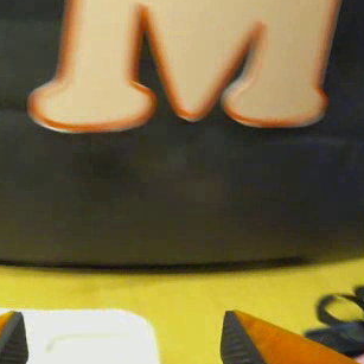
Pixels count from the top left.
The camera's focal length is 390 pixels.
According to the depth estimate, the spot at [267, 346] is 11 cm from the camera.
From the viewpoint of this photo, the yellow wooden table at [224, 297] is 60 cm away.
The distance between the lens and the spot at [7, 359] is 10 cm.
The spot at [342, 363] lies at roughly 10 cm from the camera.
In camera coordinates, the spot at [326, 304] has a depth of 60 cm.
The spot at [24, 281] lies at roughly 53 cm from the camera.
